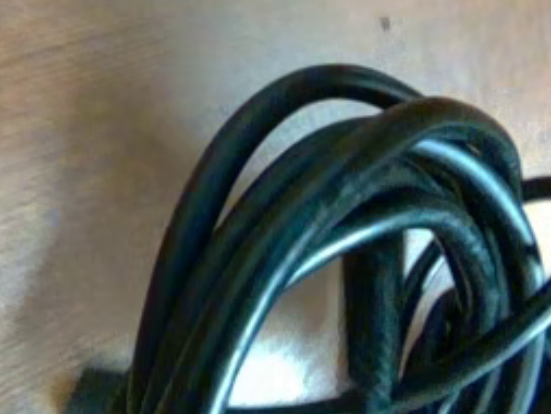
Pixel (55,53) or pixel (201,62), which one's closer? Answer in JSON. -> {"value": "pixel (55,53)"}
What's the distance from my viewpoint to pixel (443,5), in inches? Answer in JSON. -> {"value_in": 13.3}
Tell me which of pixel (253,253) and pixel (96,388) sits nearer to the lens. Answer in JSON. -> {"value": "pixel (253,253)"}
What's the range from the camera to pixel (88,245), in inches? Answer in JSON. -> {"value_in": 9.3}
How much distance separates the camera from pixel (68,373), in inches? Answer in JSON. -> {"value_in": 9.3}
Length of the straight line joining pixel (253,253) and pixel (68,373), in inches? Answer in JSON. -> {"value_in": 7.0}
